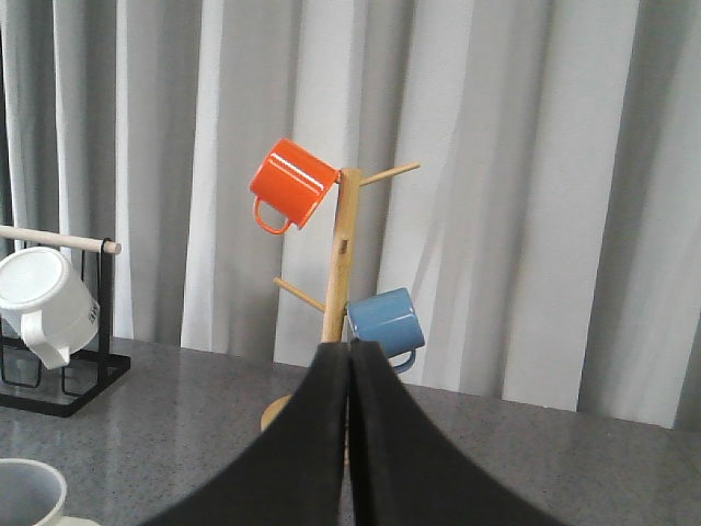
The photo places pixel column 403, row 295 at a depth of 57.2 centimeters.
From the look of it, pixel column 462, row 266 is 69.3 centimeters from the camera.
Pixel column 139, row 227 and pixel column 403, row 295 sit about 39.9 centimeters from each other.
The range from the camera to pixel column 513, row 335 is 70.6 centimeters.
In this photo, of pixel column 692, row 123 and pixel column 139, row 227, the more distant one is pixel column 139, row 227.
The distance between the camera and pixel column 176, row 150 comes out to 74.7 centimeters.
